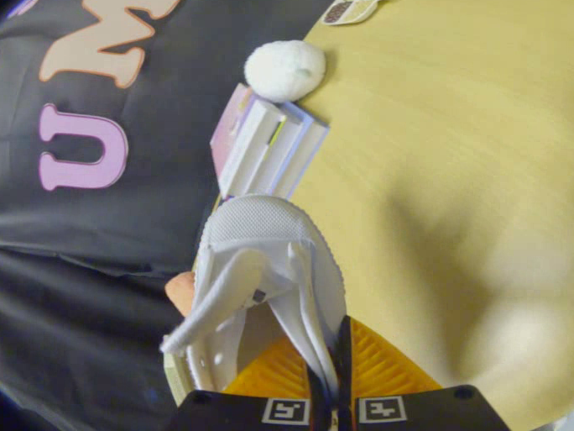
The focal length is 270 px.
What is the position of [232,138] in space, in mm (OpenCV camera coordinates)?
(-100, -154, 462)

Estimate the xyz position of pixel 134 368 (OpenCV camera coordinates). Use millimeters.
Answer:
(-583, 611, 729)

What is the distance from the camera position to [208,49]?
1.882 feet

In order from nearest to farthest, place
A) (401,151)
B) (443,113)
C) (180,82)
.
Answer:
(443,113)
(401,151)
(180,82)

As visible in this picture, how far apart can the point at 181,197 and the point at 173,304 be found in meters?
0.504

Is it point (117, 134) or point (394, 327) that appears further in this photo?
point (117, 134)

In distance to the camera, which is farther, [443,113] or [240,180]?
[240,180]

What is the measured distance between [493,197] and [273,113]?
31.1 cm

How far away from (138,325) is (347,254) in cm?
94.8

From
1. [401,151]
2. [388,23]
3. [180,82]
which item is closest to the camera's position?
[401,151]

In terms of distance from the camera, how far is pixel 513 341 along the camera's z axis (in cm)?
14.2

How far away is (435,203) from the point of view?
236 millimetres

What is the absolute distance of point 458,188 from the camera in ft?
0.712

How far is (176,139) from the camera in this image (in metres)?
0.735

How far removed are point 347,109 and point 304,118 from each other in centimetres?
6.7

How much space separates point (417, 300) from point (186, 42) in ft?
2.564

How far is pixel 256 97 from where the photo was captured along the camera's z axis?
1.369 feet

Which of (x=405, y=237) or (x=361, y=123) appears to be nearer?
(x=405, y=237)

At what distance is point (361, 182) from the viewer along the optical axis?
0.327 meters

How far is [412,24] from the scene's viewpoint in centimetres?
27.9

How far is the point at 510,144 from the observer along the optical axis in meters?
0.173

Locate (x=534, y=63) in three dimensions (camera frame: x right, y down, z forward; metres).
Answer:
(0.227, -0.175, 0.139)

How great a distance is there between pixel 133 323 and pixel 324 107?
103.2 cm
